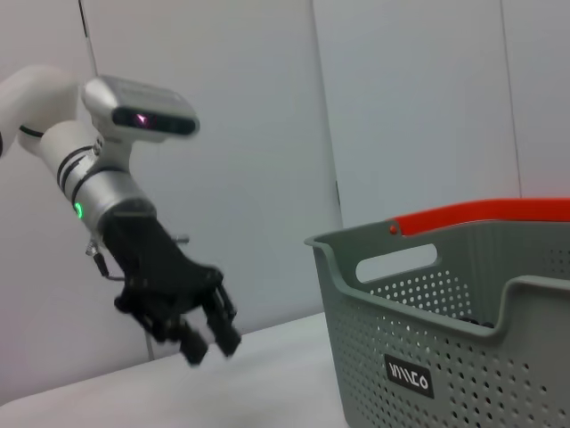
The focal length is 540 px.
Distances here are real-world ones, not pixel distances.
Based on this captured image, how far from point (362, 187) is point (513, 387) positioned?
61.3cm

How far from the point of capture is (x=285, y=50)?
93.9 cm

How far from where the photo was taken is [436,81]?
2.342 feet

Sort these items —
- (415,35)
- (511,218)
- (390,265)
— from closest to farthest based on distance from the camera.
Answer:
1. (511,218)
2. (415,35)
3. (390,265)

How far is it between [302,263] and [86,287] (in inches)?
14.25

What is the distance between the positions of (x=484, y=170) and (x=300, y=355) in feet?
1.168

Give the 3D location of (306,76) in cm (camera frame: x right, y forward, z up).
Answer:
(2.9, 95.3, 24.6)

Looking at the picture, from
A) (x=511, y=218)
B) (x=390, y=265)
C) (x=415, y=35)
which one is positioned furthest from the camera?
(x=390, y=265)

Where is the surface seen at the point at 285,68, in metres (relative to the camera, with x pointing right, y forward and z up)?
(-0.009, 0.941, 0.257)

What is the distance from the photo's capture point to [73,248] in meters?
0.852

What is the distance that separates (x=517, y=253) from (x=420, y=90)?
265mm

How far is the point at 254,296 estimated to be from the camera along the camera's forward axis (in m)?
0.944

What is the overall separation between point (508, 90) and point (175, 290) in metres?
0.427

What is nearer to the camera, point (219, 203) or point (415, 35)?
point (415, 35)

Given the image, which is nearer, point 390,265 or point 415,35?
point 415,35

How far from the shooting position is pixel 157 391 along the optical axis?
0.726 meters

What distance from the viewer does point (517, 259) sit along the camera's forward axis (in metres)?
0.608

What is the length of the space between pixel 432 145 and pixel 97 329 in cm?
58.8

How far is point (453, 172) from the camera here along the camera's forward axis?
71.5cm

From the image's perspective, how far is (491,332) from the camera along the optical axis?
31.8 centimetres

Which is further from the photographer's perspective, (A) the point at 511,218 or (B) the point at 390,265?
(B) the point at 390,265

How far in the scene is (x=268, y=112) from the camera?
3.071 feet

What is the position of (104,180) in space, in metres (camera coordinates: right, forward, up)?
(-0.181, 0.528, 0.034)
